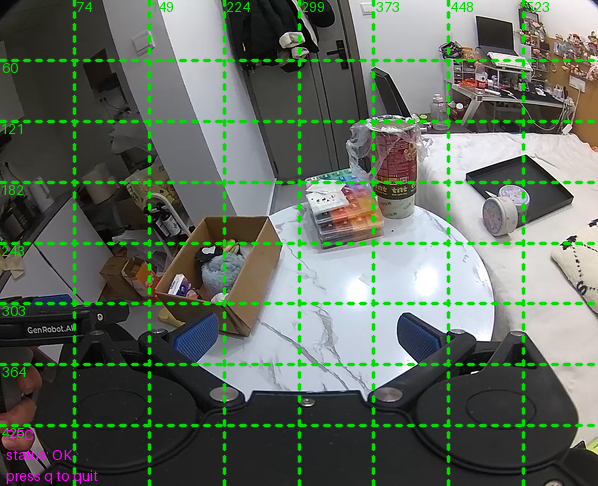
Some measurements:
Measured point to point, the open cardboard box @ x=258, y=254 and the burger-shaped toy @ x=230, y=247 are 11 centimeters apart.
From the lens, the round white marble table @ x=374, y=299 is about 45 centimeters away.
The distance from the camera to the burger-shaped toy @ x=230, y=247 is 54 centimeters.
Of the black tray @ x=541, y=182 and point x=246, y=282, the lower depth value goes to point x=246, y=282.
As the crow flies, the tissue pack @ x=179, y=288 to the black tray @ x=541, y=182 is 139 centimeters.
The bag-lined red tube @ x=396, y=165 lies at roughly 50 centimeters from the camera.
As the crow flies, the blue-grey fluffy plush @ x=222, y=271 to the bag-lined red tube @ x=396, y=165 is 38 centimeters.
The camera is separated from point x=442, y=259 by 48 centimeters.
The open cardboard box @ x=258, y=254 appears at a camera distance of 47 centimeters.
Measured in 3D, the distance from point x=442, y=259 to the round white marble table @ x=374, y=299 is 16 centimeters.
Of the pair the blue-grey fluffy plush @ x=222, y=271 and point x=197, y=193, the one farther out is point x=197, y=193.
